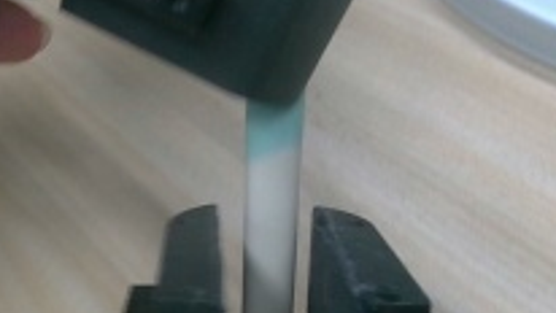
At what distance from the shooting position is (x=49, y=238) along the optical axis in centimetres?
15.1

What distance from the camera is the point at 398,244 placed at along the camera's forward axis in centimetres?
13.9

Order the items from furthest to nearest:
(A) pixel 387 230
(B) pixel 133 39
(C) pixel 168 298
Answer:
(A) pixel 387 230, (B) pixel 133 39, (C) pixel 168 298

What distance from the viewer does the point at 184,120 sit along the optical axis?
6.71 inches

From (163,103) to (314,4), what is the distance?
0.097 meters

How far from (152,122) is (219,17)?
8.9 cm

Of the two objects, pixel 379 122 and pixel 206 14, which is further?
pixel 379 122

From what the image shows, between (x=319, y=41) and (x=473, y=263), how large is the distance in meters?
0.070

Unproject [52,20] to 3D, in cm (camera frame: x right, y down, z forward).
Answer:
(-8.0, -4.8, 20.7)

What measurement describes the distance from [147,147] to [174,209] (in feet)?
0.078

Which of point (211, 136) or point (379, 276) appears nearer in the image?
point (379, 276)

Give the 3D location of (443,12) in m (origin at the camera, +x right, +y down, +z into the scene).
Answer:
(0.048, -0.041, 0.182)

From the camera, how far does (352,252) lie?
0.081 metres

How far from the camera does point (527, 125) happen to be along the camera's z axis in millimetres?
155

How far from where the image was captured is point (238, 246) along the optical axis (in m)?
0.141

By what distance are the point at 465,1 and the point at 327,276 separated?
119 mm

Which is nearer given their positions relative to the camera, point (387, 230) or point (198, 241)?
point (198, 241)

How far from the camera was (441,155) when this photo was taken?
0.152m

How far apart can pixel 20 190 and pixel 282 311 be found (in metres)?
0.106

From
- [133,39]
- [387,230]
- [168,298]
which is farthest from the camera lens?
[387,230]

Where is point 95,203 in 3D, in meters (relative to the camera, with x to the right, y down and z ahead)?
(-0.050, 0.013, 0.156)

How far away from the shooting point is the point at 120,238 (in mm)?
149

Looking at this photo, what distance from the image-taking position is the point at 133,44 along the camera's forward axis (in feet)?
0.299
